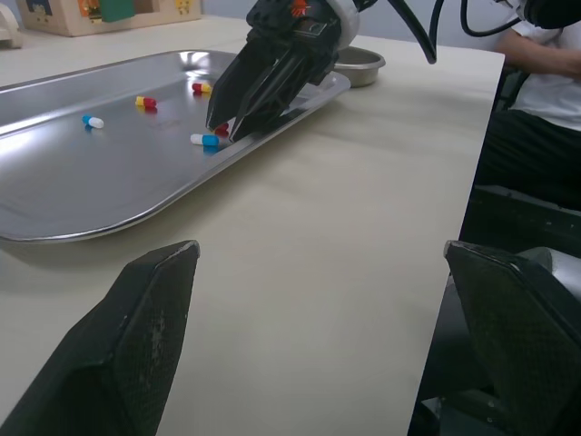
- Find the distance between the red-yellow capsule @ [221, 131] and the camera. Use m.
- 0.271m
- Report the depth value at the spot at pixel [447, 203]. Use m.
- 0.208m
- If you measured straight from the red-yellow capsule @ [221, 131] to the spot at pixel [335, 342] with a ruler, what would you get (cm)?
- 19.4cm
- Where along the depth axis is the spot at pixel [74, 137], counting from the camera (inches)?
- 10.2in
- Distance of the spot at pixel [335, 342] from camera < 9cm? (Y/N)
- N
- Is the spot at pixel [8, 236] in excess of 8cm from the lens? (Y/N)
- Y
